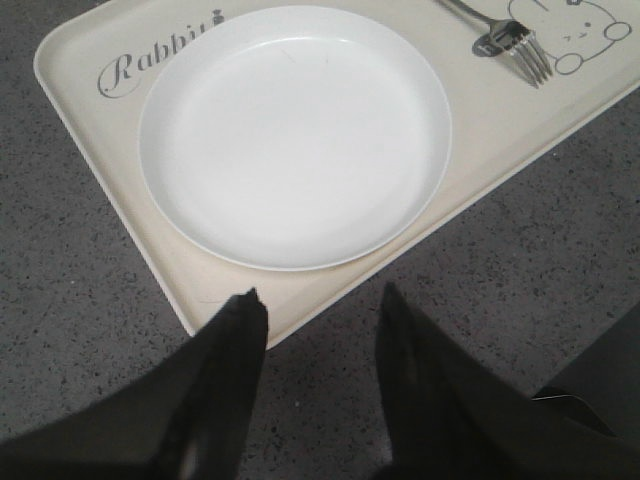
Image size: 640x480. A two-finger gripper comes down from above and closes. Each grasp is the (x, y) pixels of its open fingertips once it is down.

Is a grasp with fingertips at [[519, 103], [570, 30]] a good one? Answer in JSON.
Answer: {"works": false, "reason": "slips"}

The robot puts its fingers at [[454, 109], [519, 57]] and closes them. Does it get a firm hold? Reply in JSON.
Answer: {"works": false, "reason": "finger_hits_object"}

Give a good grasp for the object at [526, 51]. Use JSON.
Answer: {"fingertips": [[491, 70], [525, 24]]}

